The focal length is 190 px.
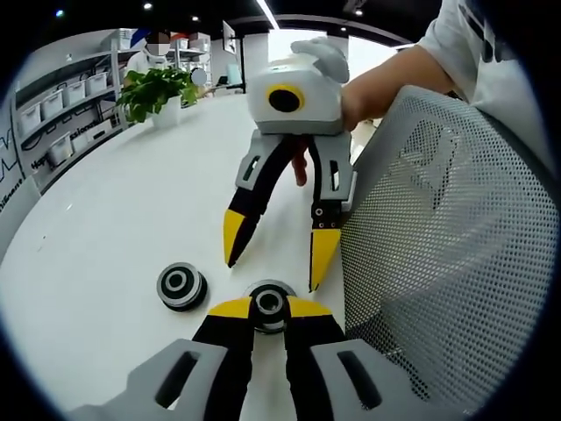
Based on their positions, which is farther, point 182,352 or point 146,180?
point 146,180

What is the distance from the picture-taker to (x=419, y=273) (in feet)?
0.389

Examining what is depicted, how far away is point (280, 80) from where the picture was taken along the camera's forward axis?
0.104 meters

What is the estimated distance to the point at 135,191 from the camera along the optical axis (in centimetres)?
26.5

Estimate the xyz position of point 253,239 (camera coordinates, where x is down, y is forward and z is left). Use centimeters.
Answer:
(2.7, 19.1, 2.4)

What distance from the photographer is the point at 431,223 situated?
0.120m

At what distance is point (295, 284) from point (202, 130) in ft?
1.803

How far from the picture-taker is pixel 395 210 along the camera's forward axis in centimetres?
16.5

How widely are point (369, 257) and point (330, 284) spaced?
5.9 centimetres

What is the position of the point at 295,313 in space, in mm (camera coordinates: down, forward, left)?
(53, 89, -10)

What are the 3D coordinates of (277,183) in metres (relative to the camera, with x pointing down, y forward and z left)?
(-0.044, 0.270, 0.000)

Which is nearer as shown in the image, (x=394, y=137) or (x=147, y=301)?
(x=147, y=301)

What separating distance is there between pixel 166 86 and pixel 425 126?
785mm

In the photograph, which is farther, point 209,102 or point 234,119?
point 209,102

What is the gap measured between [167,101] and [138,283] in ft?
2.378

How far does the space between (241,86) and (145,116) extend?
1.492 m

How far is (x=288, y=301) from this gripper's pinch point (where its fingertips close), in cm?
1.2

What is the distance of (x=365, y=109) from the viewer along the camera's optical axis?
0.633 ft

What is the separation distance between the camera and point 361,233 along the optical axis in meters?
0.201

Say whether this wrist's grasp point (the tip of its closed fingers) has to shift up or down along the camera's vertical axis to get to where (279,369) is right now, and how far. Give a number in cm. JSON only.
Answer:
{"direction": "down", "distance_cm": 5.3}

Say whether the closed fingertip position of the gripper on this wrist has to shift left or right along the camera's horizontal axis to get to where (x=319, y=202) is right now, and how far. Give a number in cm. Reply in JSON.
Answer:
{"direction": "right", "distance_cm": 2.9}

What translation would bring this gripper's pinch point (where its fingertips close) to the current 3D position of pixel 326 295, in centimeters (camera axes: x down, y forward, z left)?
(1.1, 2.9, -3.9)

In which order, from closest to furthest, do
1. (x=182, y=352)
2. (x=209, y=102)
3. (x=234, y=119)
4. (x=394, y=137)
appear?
(x=182, y=352) < (x=394, y=137) < (x=234, y=119) < (x=209, y=102)

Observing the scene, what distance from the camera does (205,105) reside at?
1002 millimetres

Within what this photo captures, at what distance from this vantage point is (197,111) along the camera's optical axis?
0.840m

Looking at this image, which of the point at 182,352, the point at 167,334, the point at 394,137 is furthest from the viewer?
the point at 394,137

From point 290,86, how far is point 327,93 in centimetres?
2.7
